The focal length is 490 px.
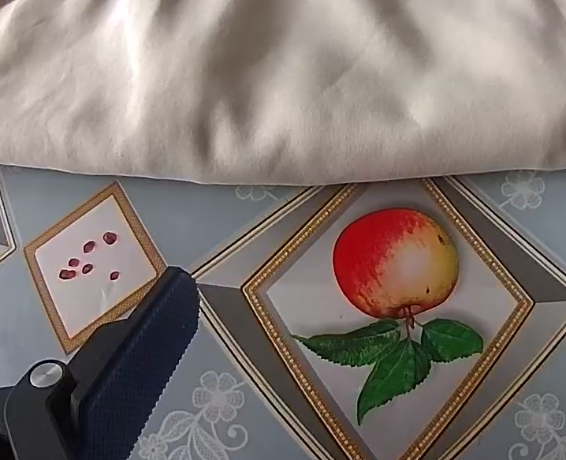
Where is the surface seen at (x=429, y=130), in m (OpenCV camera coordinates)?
(0.062, -0.042, 0.195)

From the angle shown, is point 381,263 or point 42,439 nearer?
point 42,439

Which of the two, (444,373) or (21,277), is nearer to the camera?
(444,373)

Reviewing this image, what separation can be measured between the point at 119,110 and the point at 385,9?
0.15m

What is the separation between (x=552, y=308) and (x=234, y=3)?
22.0 cm

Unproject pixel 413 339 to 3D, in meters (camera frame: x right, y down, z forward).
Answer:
(0.052, 0.047, 0.192)

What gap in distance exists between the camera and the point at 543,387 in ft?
0.56

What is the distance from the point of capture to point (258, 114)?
216mm

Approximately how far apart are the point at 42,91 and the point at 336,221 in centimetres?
18.6

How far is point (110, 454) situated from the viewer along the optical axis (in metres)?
0.08

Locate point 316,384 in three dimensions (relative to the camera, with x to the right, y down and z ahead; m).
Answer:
(0.011, 0.063, 0.191)

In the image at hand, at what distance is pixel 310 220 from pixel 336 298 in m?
0.04

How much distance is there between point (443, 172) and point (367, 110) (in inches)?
1.72

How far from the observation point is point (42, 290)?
0.23 m

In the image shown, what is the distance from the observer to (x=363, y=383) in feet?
0.62

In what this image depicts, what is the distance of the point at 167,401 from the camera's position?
0.20 metres

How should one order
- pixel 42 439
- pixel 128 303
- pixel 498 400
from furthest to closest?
pixel 128 303
pixel 498 400
pixel 42 439

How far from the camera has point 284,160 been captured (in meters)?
0.21

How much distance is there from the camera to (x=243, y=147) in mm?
213

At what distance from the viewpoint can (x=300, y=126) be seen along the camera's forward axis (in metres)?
0.21

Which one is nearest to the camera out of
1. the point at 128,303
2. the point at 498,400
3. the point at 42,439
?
the point at 42,439

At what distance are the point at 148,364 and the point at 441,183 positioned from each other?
0.17 m

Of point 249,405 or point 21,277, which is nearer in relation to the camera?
point 249,405
